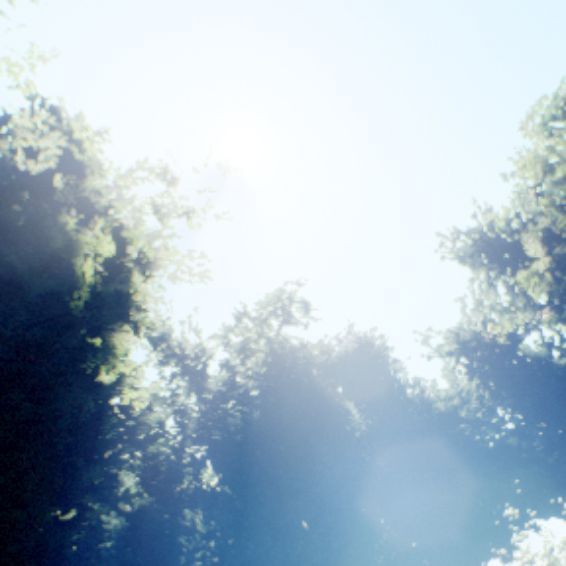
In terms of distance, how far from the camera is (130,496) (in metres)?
26.2

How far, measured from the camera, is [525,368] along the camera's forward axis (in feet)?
100

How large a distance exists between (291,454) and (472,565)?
15278 mm

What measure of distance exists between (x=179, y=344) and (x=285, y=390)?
25.2ft

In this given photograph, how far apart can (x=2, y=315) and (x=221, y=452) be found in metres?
23.6

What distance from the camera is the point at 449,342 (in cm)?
3354

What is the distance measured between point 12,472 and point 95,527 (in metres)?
6.94

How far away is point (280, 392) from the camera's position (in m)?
38.2

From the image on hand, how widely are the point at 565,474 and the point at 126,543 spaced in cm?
2554

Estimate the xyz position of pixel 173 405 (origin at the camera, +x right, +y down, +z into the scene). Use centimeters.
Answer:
(-654, 783, 3928)

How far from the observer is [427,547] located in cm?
3691

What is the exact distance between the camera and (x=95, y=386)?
2519 cm

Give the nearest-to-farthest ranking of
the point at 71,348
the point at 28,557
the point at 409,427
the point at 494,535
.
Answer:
the point at 71,348 → the point at 28,557 → the point at 494,535 → the point at 409,427

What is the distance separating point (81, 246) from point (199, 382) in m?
22.7

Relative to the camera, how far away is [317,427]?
3832 cm

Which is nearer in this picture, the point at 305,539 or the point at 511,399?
the point at 511,399

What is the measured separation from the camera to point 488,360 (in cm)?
3038

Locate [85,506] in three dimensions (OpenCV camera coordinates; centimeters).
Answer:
(-784, 909, 2535)

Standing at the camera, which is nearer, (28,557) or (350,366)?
(28,557)

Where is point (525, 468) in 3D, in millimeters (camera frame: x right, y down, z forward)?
(11152, 8518, 26649)

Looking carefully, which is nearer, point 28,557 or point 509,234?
point 28,557

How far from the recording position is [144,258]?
31.6 meters

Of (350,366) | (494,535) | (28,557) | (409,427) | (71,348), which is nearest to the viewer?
(71,348)
